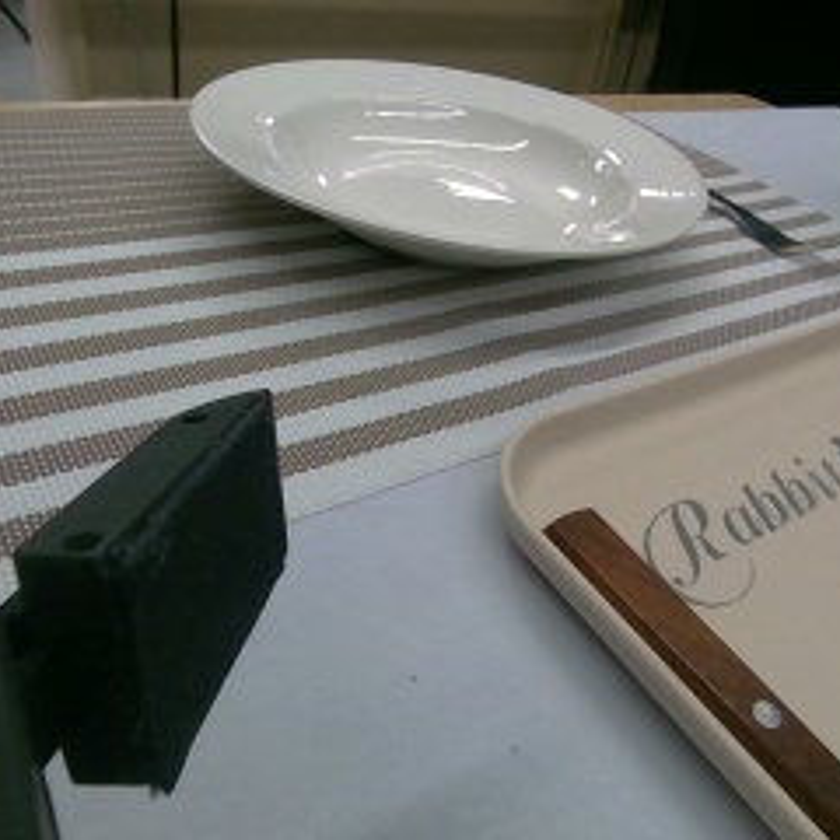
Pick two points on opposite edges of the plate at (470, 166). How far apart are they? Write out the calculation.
Real span: about 19.8 cm
Edges: (195, 124), (703, 208)
Span in the image = sqrt((703 - 195)^2 + (208 - 124)^2) = 515 px
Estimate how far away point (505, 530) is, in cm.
19.3
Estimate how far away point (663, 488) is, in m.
0.213
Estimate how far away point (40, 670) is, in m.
0.060
